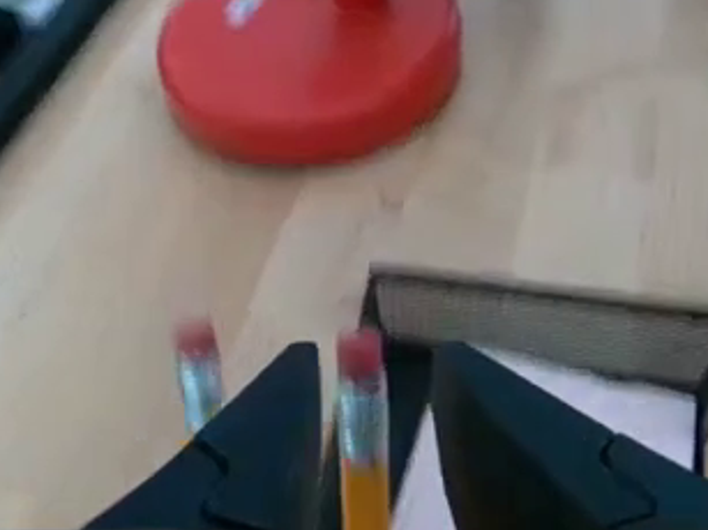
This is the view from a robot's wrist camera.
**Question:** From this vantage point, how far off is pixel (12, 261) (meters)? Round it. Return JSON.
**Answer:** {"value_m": 0.33}

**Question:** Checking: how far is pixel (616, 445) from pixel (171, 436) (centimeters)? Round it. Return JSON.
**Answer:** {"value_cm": 22}

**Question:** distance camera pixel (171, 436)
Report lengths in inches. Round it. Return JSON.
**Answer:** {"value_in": 11}

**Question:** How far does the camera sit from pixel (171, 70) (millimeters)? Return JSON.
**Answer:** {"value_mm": 350}

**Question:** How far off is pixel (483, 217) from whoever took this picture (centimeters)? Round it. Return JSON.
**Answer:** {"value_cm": 31}

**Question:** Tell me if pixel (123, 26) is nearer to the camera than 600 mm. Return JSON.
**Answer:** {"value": true}

